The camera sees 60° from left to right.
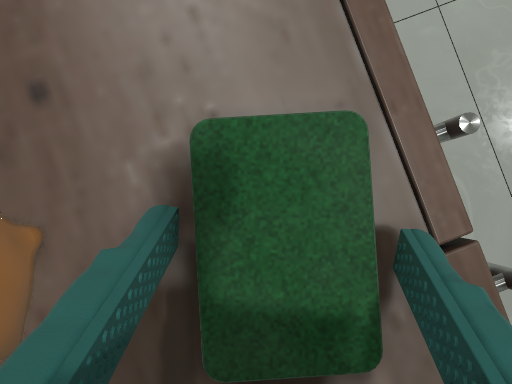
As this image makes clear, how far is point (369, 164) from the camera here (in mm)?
160

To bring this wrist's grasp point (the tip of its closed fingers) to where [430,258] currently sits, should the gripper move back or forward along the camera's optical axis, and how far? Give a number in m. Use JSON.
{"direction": "back", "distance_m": 0.027}

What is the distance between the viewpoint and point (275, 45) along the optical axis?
0.632ft

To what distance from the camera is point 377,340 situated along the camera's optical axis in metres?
0.159

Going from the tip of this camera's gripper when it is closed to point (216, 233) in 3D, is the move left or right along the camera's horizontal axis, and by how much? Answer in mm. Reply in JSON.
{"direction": "left", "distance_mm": 25}

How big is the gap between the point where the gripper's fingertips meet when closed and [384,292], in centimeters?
5.6

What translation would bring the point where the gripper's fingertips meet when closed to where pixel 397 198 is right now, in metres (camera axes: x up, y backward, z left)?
(0.014, -0.025, -0.049)

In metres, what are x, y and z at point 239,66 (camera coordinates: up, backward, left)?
(0.054, -0.192, 0.007)

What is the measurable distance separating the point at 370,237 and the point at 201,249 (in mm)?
60

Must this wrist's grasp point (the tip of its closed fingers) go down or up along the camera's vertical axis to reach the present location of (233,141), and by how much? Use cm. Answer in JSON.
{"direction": "up", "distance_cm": 3.5}

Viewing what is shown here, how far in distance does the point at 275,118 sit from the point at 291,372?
0.090m

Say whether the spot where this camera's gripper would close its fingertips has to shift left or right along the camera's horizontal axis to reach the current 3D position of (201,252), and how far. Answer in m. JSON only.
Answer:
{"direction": "left", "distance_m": 0.031}

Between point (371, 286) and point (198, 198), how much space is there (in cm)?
6.9

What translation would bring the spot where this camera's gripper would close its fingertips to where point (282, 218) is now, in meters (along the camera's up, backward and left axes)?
(0.008, 0.008, 0.002)

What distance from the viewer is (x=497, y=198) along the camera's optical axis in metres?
1.021

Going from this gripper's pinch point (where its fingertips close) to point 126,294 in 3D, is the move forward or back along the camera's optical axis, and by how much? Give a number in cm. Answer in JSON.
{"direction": "back", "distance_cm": 5.5}

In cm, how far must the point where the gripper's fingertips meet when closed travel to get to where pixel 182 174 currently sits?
5.5

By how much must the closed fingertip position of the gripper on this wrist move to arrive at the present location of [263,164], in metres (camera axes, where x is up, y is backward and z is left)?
(0.027, 0.008, 0.009)

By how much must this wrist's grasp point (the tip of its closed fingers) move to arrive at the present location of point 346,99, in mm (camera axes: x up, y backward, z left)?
(57, -26, -28)

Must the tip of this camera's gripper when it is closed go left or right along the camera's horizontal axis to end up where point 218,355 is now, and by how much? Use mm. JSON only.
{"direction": "left", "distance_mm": 25}
